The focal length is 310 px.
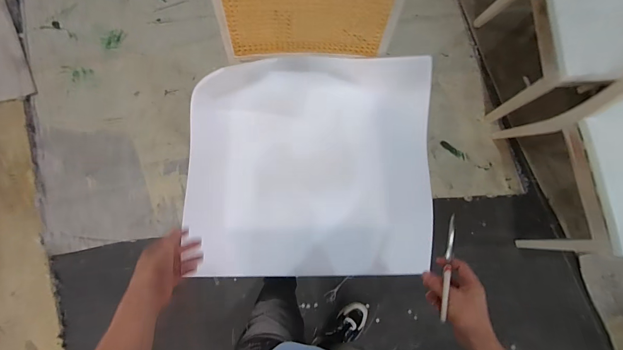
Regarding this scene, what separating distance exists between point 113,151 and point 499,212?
5.714 ft

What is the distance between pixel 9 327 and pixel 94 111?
950mm

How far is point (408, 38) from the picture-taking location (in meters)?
1.58

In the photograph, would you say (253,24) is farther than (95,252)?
No

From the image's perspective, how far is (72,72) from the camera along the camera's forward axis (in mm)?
1431

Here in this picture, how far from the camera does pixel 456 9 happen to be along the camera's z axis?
1.50 m

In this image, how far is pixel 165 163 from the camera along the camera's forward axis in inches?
54.62

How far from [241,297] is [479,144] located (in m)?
1.28

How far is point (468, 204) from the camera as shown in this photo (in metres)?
1.42

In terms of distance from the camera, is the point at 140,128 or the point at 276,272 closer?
the point at 276,272

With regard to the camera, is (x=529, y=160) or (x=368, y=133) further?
(x=529, y=160)

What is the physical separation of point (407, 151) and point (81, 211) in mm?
1350

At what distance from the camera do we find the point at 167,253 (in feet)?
1.81

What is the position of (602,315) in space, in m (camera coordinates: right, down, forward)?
(1.224, 0.592, 1.323)

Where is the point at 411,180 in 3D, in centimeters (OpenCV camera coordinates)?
(29.8, 1.7, 93.2)

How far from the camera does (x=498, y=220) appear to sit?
1.41 metres

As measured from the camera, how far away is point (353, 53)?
0.85 meters

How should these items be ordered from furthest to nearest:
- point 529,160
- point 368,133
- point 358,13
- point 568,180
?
point 529,160 → point 568,180 → point 368,133 → point 358,13

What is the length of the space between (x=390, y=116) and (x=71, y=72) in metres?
1.45

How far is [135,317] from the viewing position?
0.46m

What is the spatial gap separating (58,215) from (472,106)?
1909 millimetres

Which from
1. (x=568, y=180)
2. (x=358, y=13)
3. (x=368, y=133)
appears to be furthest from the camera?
(x=568, y=180)

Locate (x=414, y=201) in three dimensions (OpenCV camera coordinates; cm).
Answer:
(30.5, 7.9, 92.9)
